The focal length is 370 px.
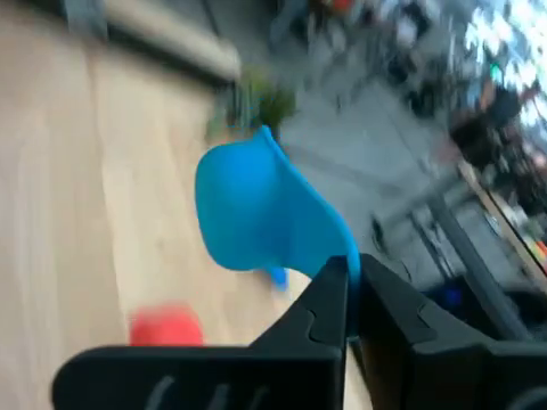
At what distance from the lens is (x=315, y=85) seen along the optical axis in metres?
3.679

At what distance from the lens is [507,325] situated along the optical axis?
2.045 metres

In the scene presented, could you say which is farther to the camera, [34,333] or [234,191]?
[34,333]

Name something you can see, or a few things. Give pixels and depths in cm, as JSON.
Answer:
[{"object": "bowl", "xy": [251, 216], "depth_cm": 15.8}]

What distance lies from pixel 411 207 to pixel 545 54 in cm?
215.9

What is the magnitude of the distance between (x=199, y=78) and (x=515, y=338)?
2.277 m

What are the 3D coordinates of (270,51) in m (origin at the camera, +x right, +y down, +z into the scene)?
(-0.018, -1.366, 3.308)

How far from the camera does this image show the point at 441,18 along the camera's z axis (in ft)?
12.847

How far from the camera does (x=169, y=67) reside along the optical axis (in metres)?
0.594

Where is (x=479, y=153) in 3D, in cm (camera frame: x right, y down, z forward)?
(204.3, -51.6, 347.9)

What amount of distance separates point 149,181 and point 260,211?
1.016 ft

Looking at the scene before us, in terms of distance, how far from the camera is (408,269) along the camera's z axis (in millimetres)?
2735

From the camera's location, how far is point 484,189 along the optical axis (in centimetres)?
248.6

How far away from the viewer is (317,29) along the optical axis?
3.829 metres

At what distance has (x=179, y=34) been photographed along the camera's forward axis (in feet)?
2.125

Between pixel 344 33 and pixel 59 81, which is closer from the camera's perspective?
pixel 59 81

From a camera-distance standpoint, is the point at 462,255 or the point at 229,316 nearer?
the point at 229,316

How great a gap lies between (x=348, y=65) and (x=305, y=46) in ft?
1.785
